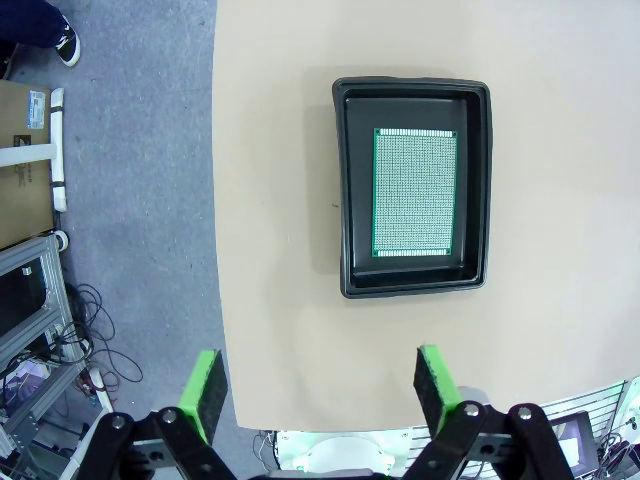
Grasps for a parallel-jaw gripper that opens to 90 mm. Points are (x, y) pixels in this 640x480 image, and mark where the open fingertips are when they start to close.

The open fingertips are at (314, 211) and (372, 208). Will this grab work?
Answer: Yes

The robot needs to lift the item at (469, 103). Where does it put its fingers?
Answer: [[325, 209], [362, 205]]

